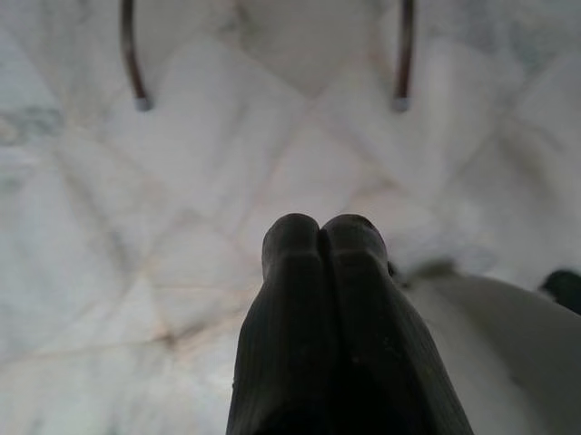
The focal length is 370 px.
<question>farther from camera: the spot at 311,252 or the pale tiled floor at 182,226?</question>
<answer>The pale tiled floor at 182,226, it's more distant.</answer>
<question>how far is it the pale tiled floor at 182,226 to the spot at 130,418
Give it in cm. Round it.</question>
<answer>Looks like 37 cm.</answer>
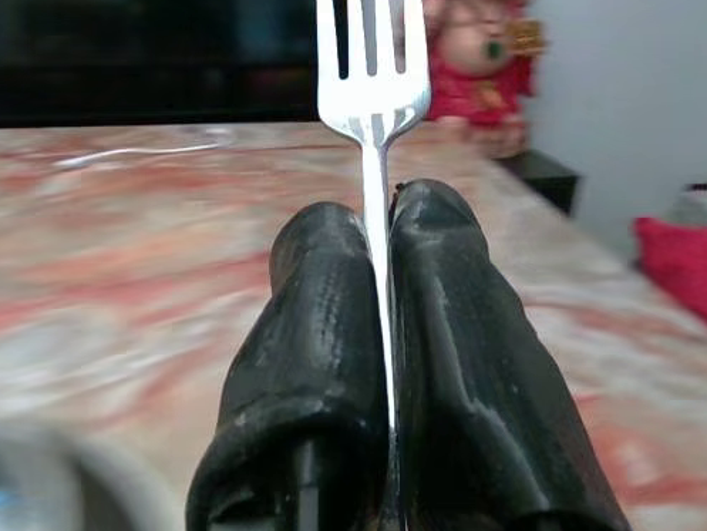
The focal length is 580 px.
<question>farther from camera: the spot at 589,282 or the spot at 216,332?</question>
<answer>The spot at 589,282, it's more distant.</answer>
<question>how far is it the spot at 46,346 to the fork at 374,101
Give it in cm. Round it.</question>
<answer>Looks like 30 cm.</answer>
